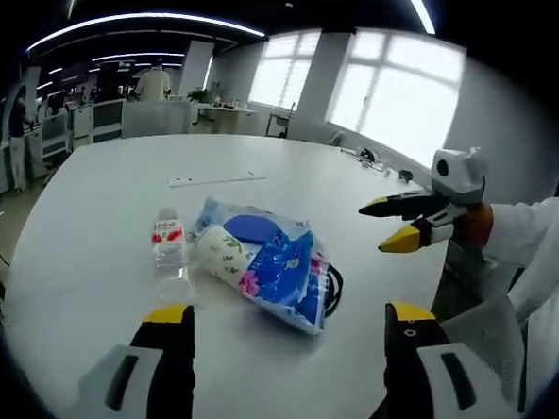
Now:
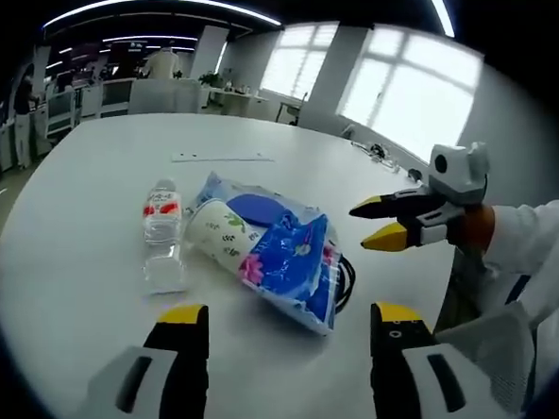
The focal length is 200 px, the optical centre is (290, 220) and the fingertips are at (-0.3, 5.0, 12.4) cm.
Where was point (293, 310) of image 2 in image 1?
[286, 315]
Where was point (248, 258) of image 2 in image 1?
[246, 274]
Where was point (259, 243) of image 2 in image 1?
[254, 260]
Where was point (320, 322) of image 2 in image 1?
[310, 324]
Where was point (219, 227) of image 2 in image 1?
[219, 250]
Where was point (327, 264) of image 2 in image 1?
[316, 274]
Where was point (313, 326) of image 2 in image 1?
[304, 328]
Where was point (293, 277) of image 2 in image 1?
[284, 288]
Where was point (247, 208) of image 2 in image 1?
[243, 227]
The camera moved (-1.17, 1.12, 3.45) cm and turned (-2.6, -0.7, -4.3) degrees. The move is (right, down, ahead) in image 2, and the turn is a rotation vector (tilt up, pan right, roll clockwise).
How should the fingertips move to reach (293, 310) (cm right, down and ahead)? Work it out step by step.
Match in image 1: (286, 315)
Lens distortion: too large to triangulate
Estimated depth: about 15.5 cm
Right of the camera: about 0.3 cm
Down from the camera: about 7.5 cm
Offset = (right, down, depth) - fingertips = (0.3, 7.5, 15.5) - (-0.3, 5.0, 12.4) = (0.6, 2.5, 3.1) cm
Between the fingers? no
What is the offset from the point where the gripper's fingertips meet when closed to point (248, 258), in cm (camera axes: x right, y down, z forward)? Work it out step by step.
Match in image 1: (246, 274)
Lens distortion: small
With the camera's turn undone = (246, 274) rotated by (2.6, 0.7, 4.3) degrees = (245, 261)
Disparity in x = 245 - 248 = -3 px, too small to triangulate
Estimated depth: about 18.0 cm
Right of the camera = (x - centre x) * depth / focal length = (248 - 290) * 18.0 / 200 = -3.8 cm
Down from the camera = (y - centre y) * depth / focal length = (258 - 220) * 18.0 / 200 = 3.4 cm
Offset = (right, down, depth) - fingertips = (-3.8, 3.4, 18.0) - (-0.3, 5.0, 12.4) = (-3.5, -1.6, 5.6) cm
Between the fingers? no
